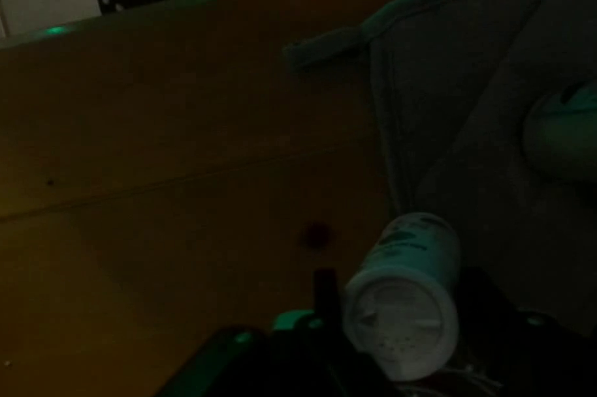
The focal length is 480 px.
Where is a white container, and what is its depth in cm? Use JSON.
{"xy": [399, 310], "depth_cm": 15.1}
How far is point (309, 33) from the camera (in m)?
0.227
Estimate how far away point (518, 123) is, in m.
0.229
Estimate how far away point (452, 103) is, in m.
0.228
